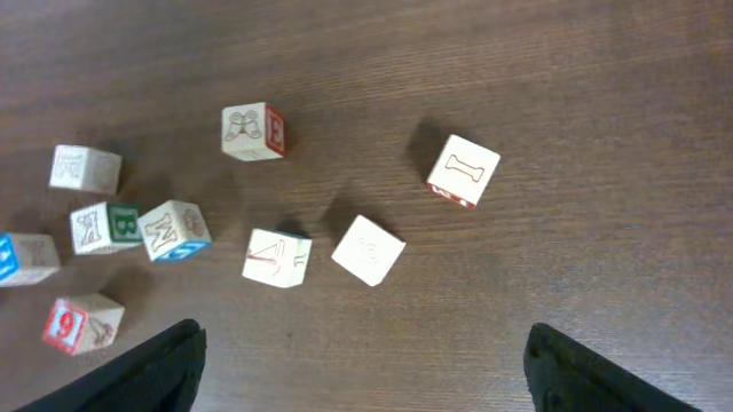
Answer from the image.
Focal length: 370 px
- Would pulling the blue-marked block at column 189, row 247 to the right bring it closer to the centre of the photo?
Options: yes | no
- yes
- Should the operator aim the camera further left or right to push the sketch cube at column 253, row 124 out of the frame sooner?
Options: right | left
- right
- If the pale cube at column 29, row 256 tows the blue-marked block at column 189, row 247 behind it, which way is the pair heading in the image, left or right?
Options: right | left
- left
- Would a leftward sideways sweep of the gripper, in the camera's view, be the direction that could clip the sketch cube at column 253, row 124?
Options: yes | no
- yes
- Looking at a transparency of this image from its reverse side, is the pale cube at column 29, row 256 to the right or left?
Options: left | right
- right
